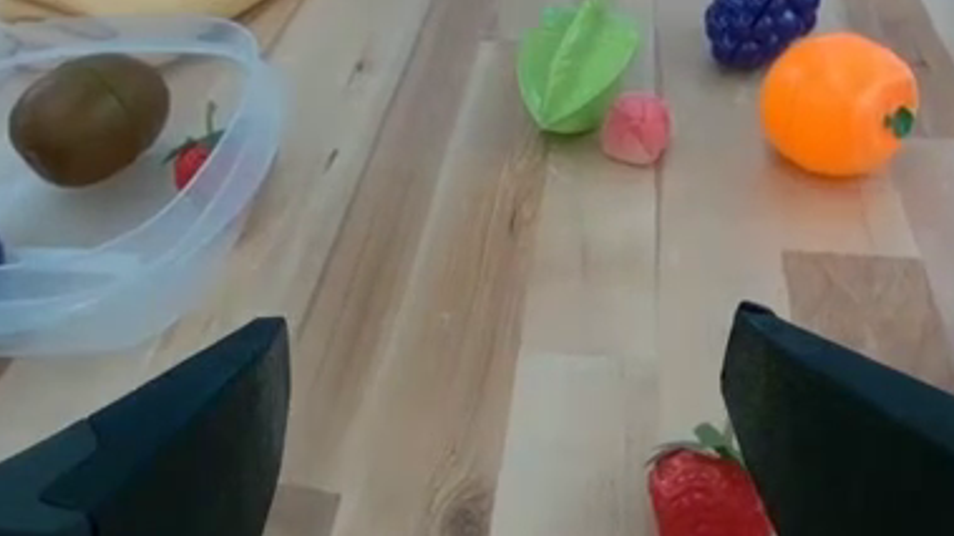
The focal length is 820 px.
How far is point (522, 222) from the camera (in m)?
0.32
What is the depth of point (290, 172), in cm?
35.5
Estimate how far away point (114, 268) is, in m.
0.25
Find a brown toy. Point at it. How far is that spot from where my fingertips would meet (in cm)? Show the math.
Where the fingertips would meet: at (501, 350), depth ≈ 11.0 cm
Brown toy: at (86, 117), depth ≈ 32.1 cm
Ahead = object depth - fingertip depth = 32.1 - 11.0 = 21.1 cm
Right of the fingertips ≈ -14.4 cm
Down from the fingertips ≈ -5.5 cm
Distance = √(ahead² + right² + down²) = √(21.1² + (-14.4)² + (-5.5)²) = 26.1 cm
